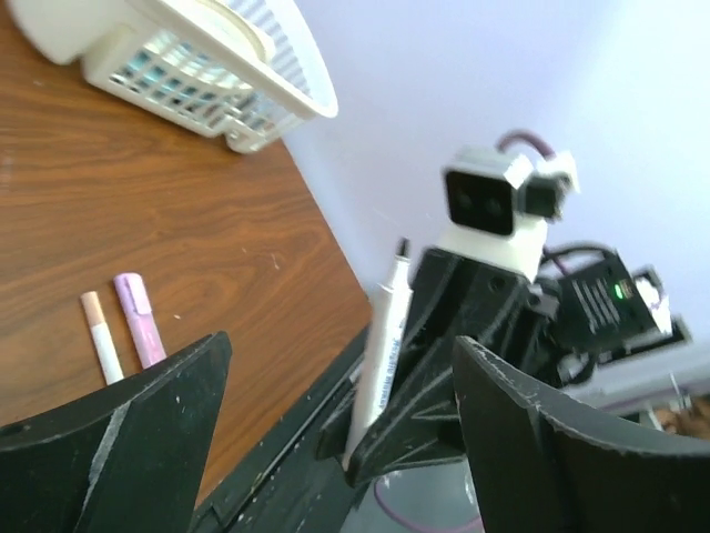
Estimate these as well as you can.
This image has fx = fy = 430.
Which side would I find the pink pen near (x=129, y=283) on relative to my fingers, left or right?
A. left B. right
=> A.
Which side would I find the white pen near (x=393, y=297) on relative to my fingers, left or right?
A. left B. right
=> B.
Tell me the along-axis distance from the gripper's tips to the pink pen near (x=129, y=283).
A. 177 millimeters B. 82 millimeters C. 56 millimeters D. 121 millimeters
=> A.
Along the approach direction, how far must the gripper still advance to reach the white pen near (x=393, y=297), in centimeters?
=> 2.3 centimeters
